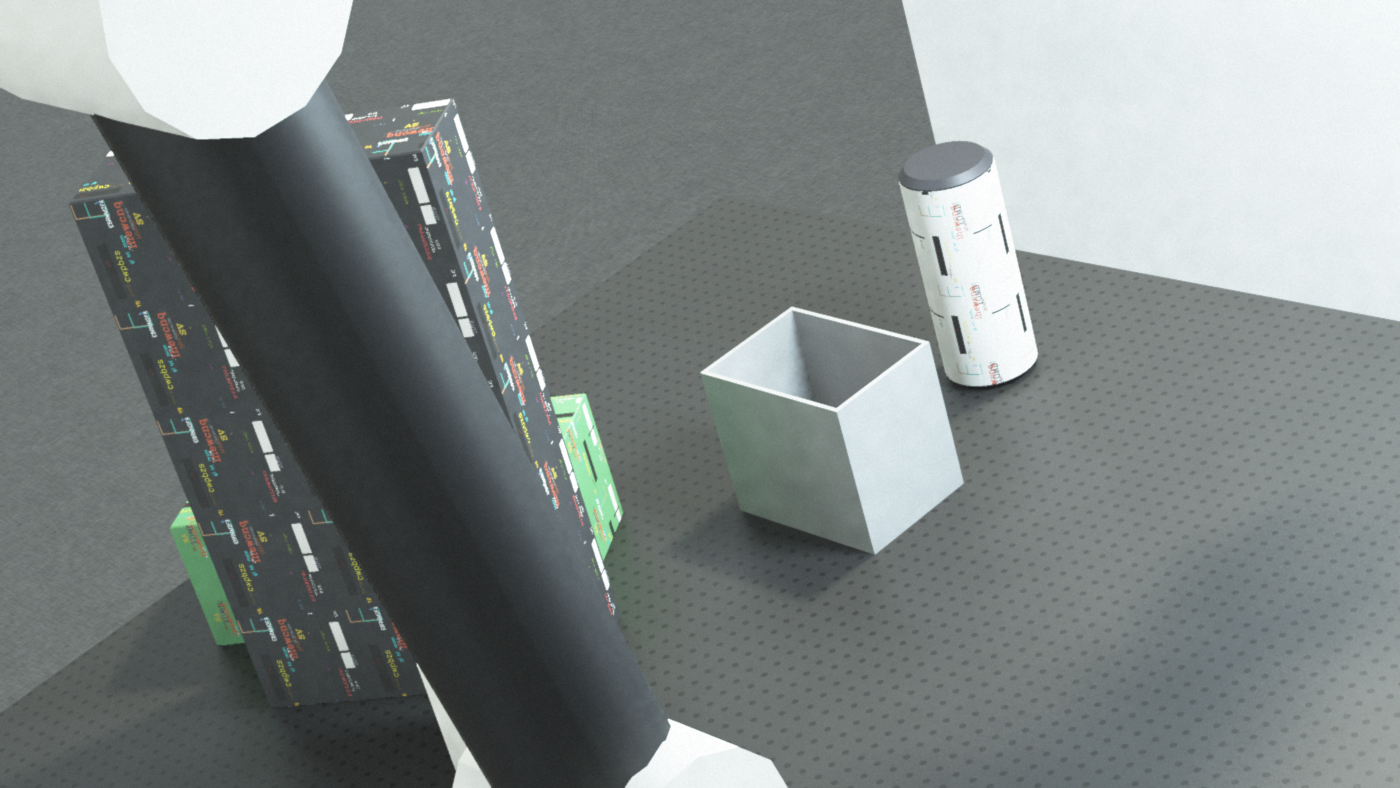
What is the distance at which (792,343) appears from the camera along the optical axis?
1.574 metres

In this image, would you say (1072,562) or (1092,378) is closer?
(1072,562)

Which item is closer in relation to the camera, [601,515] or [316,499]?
[316,499]

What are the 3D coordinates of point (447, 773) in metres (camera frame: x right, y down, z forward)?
(-0.125, 0.188, 1.433)

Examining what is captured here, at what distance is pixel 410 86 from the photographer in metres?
4.823

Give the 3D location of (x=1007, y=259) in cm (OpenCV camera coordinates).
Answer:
(16.9, -7.4, 158.8)

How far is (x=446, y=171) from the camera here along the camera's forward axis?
1350mm

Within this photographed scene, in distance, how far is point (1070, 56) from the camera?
1.951 m

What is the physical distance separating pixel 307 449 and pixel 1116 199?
42.23 inches

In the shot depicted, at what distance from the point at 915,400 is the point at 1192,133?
49.4 centimetres

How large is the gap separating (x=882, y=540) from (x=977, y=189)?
20.2cm

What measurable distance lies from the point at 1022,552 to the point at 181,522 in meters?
0.451

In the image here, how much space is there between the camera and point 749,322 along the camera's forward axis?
69.32 inches

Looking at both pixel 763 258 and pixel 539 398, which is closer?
pixel 539 398

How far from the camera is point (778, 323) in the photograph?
1564 millimetres

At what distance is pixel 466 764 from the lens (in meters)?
1.174

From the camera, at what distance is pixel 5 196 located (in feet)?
15.934

